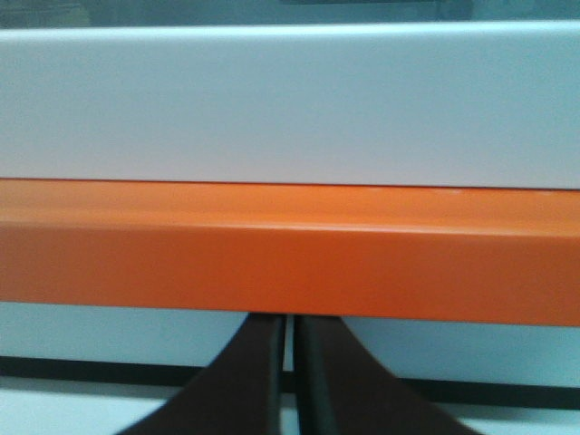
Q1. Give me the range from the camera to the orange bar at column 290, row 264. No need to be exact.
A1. 9cm

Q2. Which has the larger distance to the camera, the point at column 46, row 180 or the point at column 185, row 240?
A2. The point at column 46, row 180

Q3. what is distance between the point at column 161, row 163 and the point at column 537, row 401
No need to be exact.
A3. 13cm

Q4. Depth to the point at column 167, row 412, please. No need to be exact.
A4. 6cm

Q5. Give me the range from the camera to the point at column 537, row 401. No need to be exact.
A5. 14cm

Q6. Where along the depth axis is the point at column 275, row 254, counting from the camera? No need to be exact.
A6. 9cm

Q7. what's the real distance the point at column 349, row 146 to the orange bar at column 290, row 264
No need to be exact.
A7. 3cm

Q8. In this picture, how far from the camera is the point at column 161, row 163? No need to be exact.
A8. 11cm

